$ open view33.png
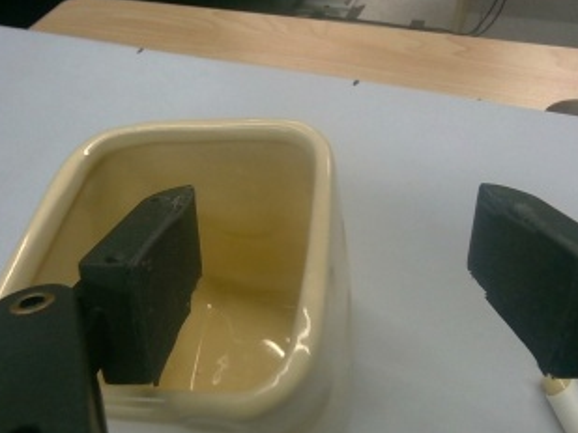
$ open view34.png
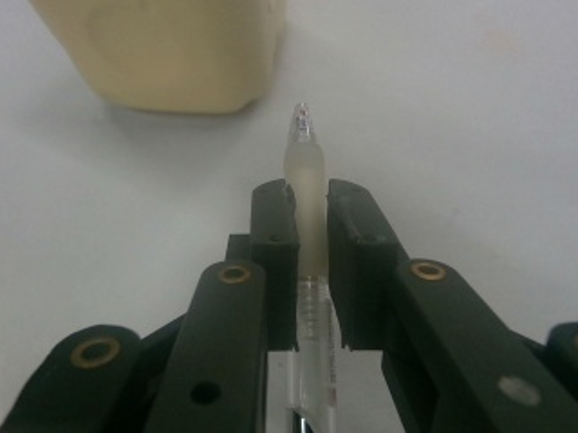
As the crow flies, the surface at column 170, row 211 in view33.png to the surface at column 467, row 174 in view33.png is 7.6 in.
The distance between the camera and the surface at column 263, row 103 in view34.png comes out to 6.9 in.
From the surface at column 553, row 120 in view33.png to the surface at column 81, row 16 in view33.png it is 18.9 in.
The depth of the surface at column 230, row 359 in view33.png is 7.5 in.
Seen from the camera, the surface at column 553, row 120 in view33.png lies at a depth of 9.5 in.
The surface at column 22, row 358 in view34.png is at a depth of 5.1 in.
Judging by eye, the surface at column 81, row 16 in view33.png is 18.1 in from the camera.
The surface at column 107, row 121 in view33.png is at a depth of 12.3 in.
